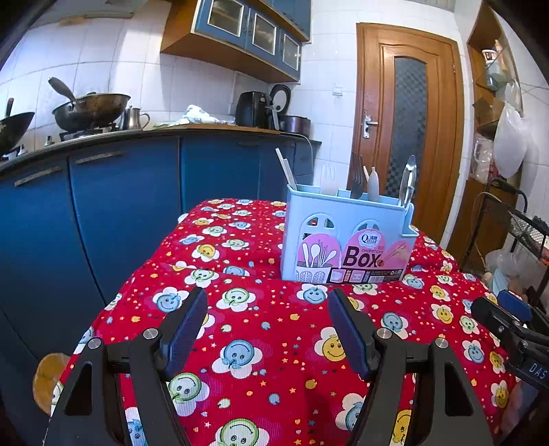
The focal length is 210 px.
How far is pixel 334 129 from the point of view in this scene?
1451mm

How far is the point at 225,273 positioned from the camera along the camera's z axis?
27.8 centimetres

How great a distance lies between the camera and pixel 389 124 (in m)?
1.194

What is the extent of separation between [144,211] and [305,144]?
118.3cm

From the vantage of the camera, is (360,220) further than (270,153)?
No

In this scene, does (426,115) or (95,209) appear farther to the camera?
(426,115)

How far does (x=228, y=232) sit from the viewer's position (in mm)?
365

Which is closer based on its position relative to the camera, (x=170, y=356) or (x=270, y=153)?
(x=170, y=356)

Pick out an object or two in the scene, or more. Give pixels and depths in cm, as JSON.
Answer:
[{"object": "counter", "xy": [103, 192], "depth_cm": 44.5}, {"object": "red smiley-print tablecloth", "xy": [275, 329], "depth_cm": 18.4}, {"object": "light blue utensil box", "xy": [347, 236], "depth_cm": 23.4}]

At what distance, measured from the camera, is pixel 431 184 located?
46.46 inches

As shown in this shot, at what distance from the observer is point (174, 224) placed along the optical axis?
2.315ft

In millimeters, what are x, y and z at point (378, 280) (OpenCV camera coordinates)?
(152, 64, 263)

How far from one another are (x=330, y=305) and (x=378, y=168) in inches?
61.40

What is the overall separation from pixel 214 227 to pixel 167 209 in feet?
1.281

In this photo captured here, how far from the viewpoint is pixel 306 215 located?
229mm

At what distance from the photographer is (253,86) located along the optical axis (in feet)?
4.597

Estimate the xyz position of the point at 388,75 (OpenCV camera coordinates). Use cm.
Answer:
(87.3, -116.9, 103.6)

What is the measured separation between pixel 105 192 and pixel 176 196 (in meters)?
0.264
